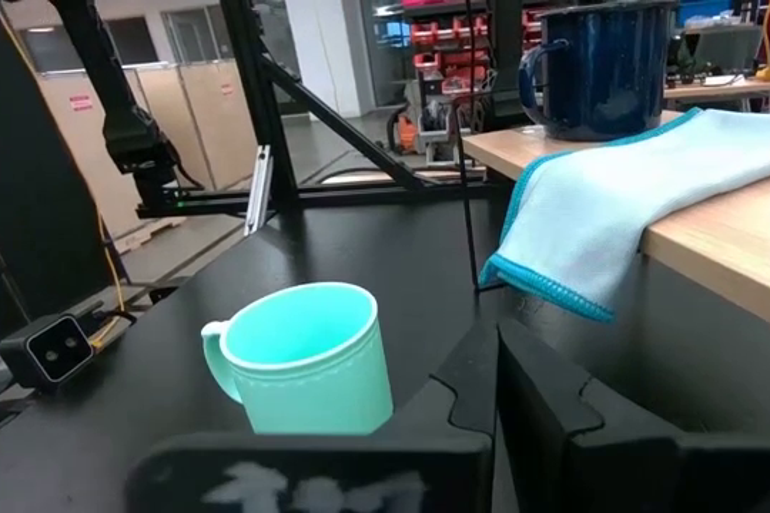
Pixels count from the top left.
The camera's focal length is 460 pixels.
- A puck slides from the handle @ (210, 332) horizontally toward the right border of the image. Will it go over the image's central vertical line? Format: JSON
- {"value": "yes"}
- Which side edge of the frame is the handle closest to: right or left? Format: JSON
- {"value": "left"}
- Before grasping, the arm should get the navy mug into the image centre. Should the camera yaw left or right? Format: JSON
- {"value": "right"}
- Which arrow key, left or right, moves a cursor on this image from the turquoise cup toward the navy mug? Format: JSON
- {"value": "right"}
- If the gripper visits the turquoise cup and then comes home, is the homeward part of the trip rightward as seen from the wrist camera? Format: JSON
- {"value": "yes"}
